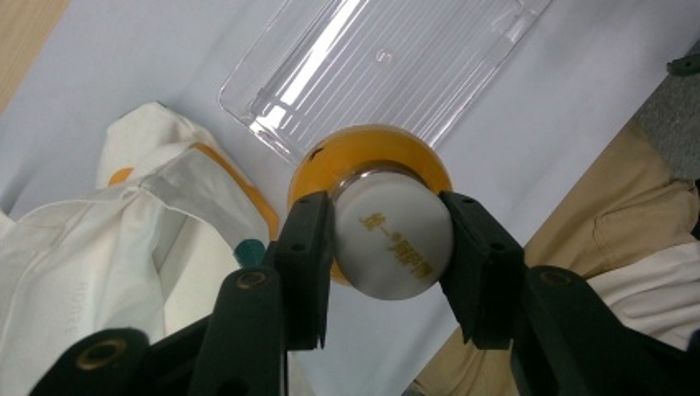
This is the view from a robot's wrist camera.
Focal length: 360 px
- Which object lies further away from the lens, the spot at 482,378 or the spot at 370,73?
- the spot at 482,378
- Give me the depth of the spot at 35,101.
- about 0.342 m
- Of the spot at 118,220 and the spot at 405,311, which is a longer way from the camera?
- the spot at 405,311
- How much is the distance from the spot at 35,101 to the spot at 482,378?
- about 0.590 m
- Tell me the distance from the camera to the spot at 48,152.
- about 0.350 m
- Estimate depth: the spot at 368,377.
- about 0.397 m
